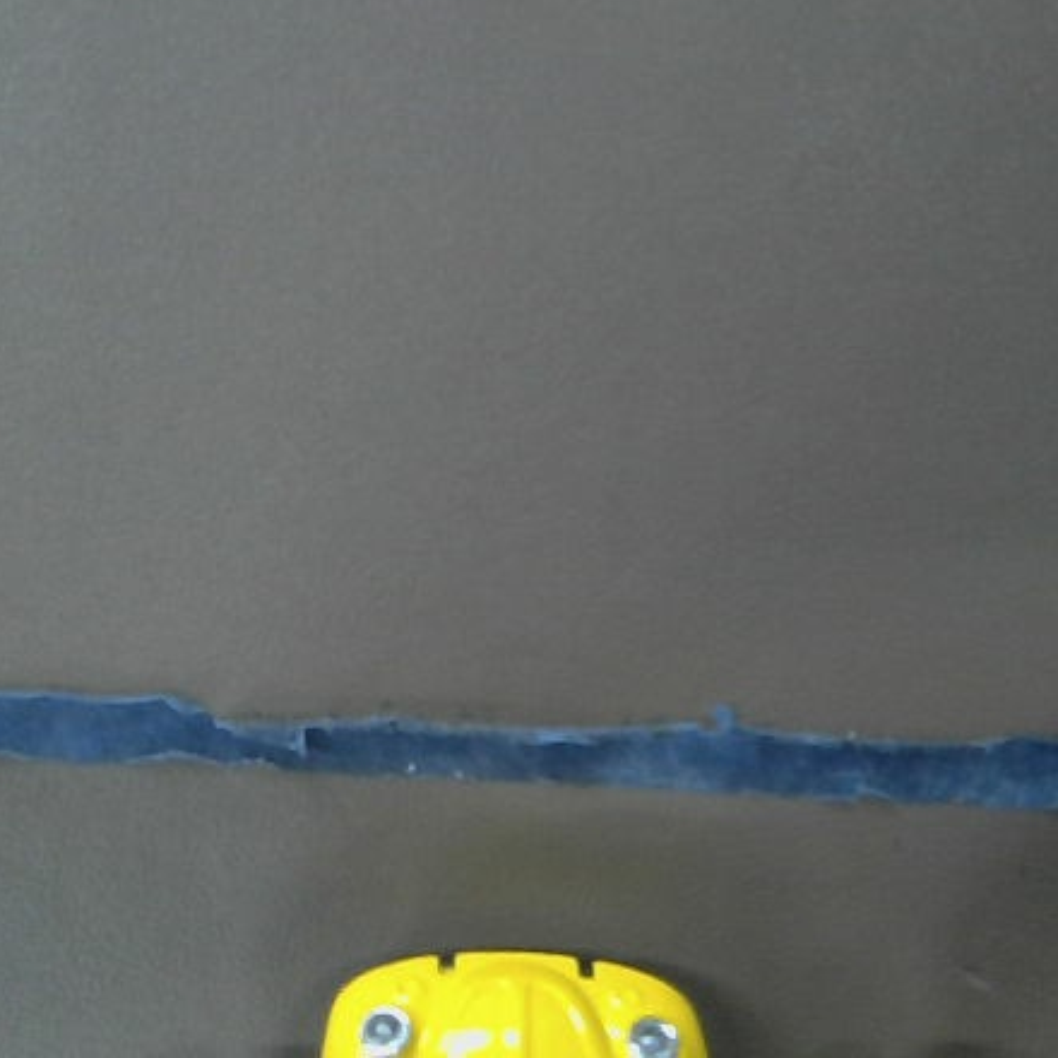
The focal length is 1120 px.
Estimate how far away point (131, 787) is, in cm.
14.7
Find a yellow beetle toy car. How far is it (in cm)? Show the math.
Pixel: (482, 1003)
Endpoints: (335, 1003), (688, 1003)
Apparent size = 688 - 335 = 353 px
True size ≈ 4.4 cm
Depth = focal length * true size / apparent size = 1120 * 4.4 / 353 = 14.0 cm
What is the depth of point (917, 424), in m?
0.144
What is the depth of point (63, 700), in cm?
14.6
